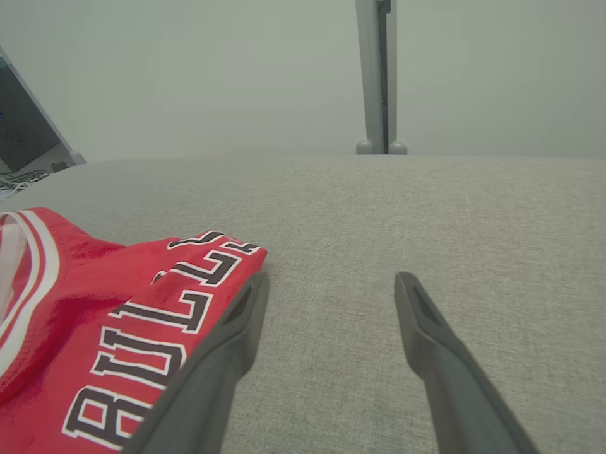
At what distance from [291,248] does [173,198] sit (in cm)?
19.2

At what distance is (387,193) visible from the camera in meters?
0.30

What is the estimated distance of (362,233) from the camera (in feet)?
0.85

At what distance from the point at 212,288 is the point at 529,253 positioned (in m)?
0.22

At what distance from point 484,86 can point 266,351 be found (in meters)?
0.60

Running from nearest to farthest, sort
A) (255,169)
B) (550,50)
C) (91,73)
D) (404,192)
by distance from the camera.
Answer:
1. (404,192)
2. (255,169)
3. (550,50)
4. (91,73)

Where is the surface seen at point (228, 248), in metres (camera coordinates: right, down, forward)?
(-0.052, 0.015, 0.219)

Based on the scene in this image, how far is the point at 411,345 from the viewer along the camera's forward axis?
0.268 ft

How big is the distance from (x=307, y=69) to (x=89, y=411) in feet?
2.19

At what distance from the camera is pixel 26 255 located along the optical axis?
24.0 cm

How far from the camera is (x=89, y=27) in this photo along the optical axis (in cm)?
78.2

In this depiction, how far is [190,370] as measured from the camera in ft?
0.22

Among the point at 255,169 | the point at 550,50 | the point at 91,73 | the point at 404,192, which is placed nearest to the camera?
the point at 404,192

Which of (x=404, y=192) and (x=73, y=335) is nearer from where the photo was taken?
(x=73, y=335)

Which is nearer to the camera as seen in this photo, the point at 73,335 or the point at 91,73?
the point at 73,335

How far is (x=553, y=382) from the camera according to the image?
143 mm

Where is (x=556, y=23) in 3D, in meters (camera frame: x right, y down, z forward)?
(0.388, -0.314, 0.460)

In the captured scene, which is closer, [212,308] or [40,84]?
[212,308]

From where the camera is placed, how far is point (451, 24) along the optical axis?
1.701 feet

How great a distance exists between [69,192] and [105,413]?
1.430ft

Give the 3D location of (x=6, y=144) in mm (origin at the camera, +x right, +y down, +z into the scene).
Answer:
(-1501, -415, 1651)

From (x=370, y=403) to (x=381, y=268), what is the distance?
0.10 metres

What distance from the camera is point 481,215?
0.25 metres
